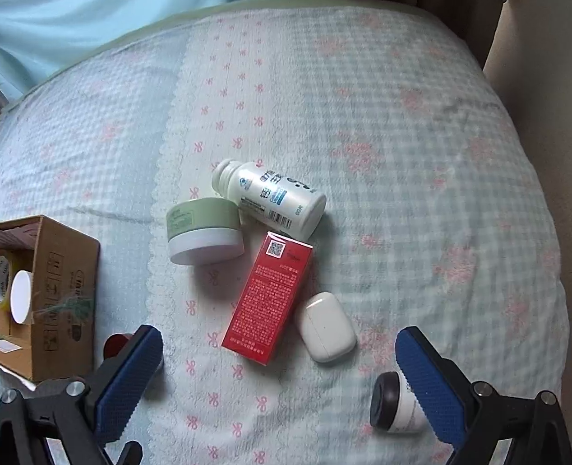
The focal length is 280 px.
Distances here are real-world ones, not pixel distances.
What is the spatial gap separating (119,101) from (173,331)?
37.0cm

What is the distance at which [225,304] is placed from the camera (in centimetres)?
25.1

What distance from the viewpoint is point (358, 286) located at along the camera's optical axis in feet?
0.794

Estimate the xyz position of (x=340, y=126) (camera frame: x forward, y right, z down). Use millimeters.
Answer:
(295, 62, -120)

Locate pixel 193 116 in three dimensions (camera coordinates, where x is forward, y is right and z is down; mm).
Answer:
(322, -117, -152)

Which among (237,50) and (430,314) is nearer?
(430,314)

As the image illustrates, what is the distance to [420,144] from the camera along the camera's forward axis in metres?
0.278

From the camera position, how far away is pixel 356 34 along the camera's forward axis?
34.8cm

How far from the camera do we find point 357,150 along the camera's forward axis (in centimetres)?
28.3

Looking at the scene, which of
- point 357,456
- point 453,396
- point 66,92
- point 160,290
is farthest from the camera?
point 66,92

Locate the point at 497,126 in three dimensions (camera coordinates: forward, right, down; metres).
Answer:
(0.289, 0.303, -0.158)

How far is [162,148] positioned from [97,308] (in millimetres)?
211

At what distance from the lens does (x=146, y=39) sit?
40.8cm

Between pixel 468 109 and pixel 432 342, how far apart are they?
30.7 cm

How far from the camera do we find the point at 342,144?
0.287 m

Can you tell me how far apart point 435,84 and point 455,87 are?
37mm

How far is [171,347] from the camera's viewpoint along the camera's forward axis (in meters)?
0.242

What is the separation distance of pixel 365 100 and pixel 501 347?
320 millimetres

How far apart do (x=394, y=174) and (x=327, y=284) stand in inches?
5.30

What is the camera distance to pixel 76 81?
405 millimetres

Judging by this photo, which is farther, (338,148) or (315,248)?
(338,148)

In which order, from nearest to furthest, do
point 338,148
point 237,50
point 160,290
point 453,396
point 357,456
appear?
point 453,396, point 357,456, point 160,290, point 338,148, point 237,50
